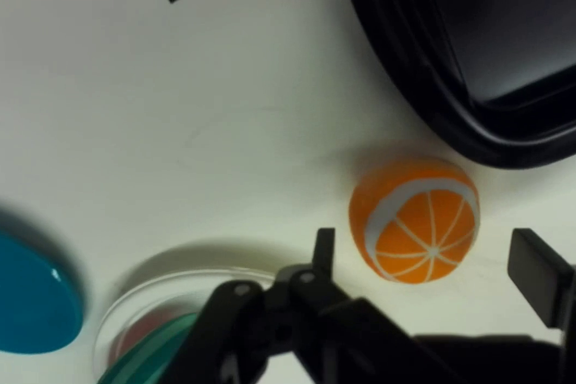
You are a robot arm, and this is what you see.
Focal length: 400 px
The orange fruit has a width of 5.5 cm.
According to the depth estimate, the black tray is 16.2 cm from the camera.
